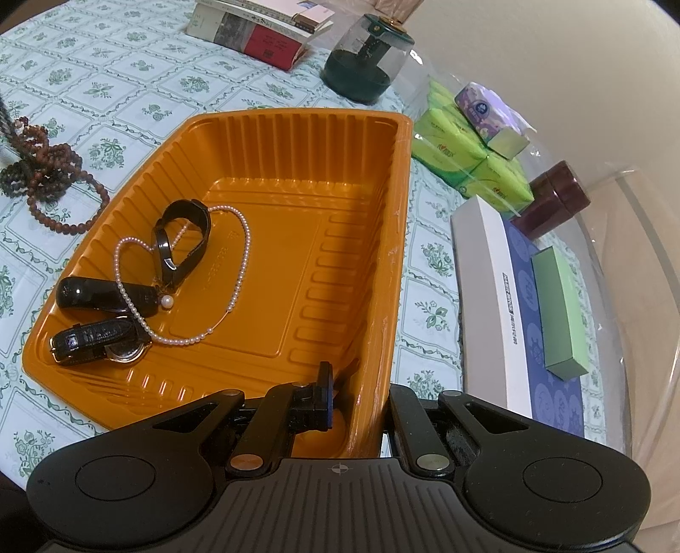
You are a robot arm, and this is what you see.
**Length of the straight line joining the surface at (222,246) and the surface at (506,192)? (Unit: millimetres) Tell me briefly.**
The distance of the surface at (222,246) from the surface at (506,192) is about 480 millimeters.

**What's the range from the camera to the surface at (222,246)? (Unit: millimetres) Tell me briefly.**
The surface at (222,246) appears at a camera distance of 229 millimeters.

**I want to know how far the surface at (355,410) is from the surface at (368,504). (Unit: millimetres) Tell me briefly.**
The surface at (355,410) and the surface at (368,504) are 56 millimeters apart.

